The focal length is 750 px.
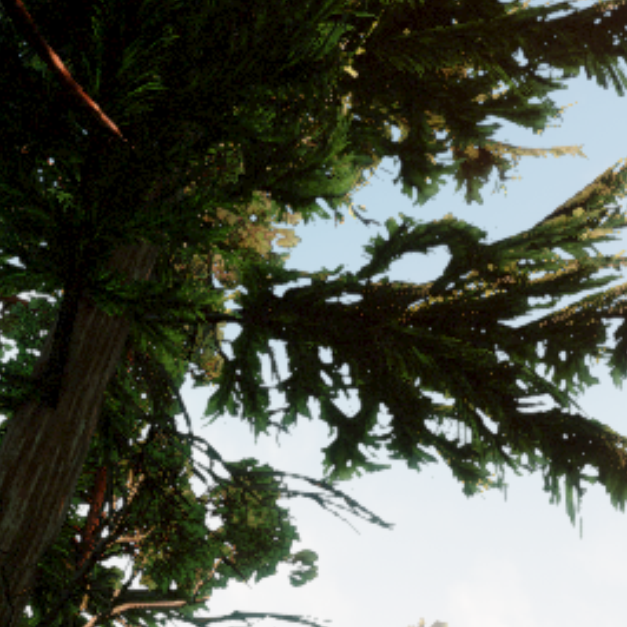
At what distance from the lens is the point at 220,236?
1084 centimetres

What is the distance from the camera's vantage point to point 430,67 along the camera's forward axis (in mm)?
16474

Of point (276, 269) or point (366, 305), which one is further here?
point (366, 305)

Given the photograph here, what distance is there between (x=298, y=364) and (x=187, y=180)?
5830mm

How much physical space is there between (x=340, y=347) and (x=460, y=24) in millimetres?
6045

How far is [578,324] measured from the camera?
1649cm

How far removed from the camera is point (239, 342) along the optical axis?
14913mm

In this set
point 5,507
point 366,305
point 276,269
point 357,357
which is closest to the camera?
point 5,507

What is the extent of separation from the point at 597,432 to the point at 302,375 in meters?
5.55

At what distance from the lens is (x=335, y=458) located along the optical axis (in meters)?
16.4

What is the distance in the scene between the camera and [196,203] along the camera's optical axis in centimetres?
1084

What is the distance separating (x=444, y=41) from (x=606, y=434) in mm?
7953

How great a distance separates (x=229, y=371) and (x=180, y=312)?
4.44m

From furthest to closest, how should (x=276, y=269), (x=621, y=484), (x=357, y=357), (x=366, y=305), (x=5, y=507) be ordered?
(x=621, y=484), (x=357, y=357), (x=366, y=305), (x=276, y=269), (x=5, y=507)

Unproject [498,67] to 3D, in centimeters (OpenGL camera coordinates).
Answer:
(322, 443, -1661)

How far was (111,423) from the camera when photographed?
13.6m

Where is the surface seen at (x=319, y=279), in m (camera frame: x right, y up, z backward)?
(-0.01, 0.50, -13.79)

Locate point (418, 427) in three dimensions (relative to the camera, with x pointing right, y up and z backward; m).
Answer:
(2.08, -2.51, -16.58)

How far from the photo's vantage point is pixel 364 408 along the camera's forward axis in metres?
16.4

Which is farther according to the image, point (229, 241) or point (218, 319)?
point (229, 241)

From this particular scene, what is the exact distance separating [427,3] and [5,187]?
9120mm

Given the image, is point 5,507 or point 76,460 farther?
point 76,460

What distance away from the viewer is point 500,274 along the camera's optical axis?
13.9m
